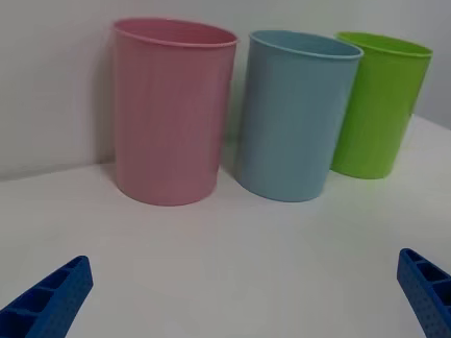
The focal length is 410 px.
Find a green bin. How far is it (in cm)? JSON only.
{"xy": [376, 105], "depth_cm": 64.8}
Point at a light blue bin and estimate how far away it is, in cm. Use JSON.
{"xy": [298, 116], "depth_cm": 55.0}
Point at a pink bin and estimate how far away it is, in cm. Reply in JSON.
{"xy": [172, 112], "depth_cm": 49.9}
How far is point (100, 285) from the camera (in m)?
0.407
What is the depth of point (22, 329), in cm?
11.5
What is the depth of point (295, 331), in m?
0.380
